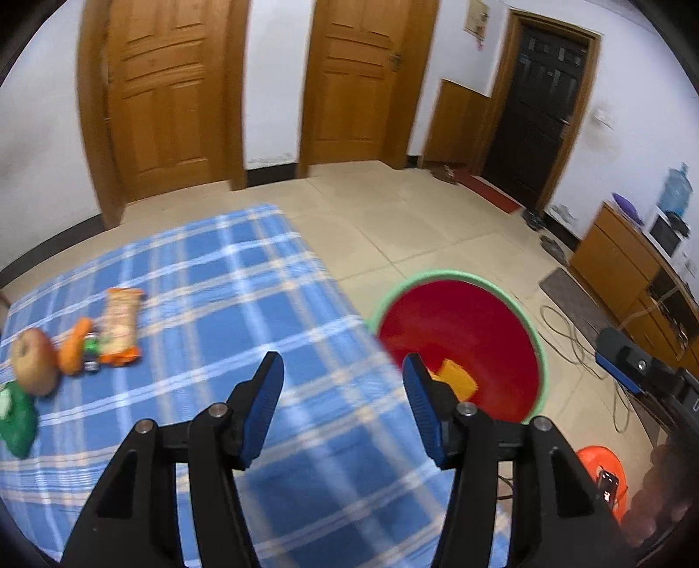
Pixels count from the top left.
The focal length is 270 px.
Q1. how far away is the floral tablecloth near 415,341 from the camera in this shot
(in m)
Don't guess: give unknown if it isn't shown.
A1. unknown

